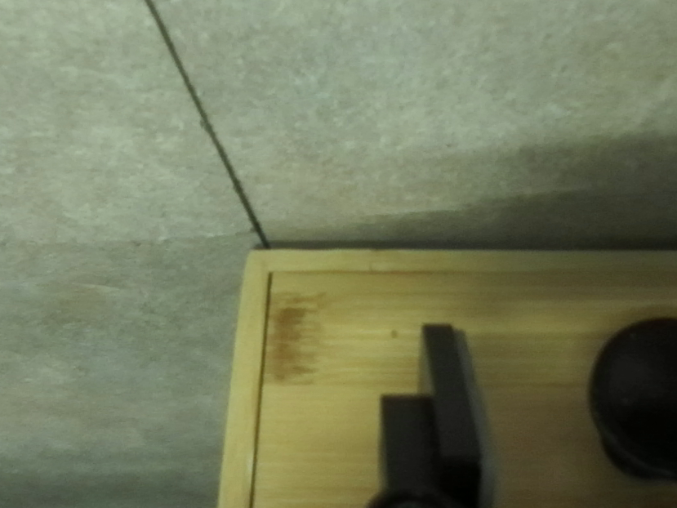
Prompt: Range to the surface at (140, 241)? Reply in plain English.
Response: Along the camera's viewing axis, the surface at (140, 241) is 0.21 meters out.

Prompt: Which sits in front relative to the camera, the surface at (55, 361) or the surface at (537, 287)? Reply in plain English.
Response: Comparing the surface at (55, 361) and the surface at (537, 287), the smaller distance from the camera belongs to the surface at (537, 287).

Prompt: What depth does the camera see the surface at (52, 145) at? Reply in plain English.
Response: From the look of it, the surface at (52, 145) is 0.18 meters from the camera.

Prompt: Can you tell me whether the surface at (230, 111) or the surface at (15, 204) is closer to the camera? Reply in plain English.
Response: The nearer to the camera, of the surface at (230, 111) and the surface at (15, 204), is the surface at (230, 111).

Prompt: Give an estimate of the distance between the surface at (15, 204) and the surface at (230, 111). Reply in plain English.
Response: distance from the surface at (15, 204) to the surface at (230, 111) is roughly 0.06 meters

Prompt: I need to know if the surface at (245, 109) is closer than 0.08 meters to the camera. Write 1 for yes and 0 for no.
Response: 0

